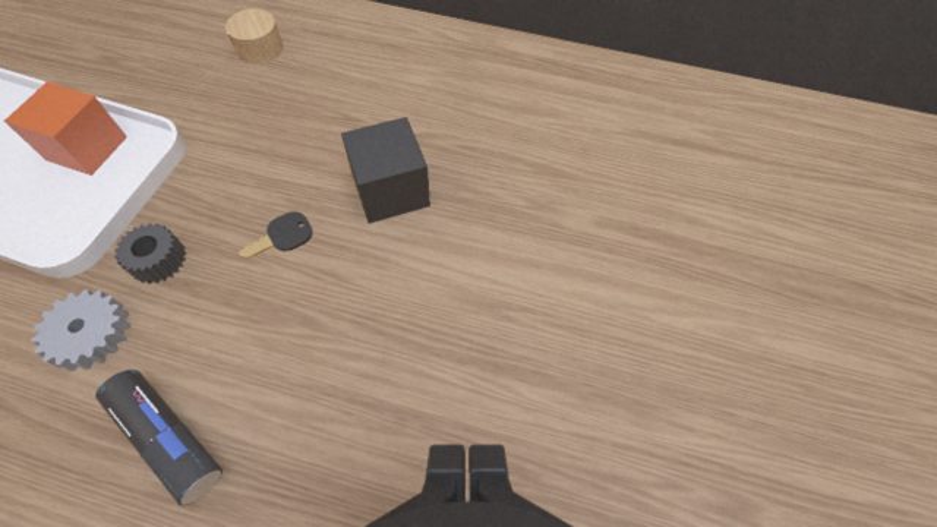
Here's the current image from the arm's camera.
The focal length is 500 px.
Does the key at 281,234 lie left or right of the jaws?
Easy: left.
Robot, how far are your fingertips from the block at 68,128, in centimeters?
Around 31.2 cm, I'd say.
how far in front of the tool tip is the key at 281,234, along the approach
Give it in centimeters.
The key at 281,234: 16.4 cm.
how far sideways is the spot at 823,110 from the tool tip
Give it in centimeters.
Probably 26.4 cm to the right.
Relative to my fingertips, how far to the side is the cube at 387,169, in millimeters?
44 mm to the left to line up with the cube at 387,169.
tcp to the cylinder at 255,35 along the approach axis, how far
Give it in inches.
9.6 in from the fingertips.
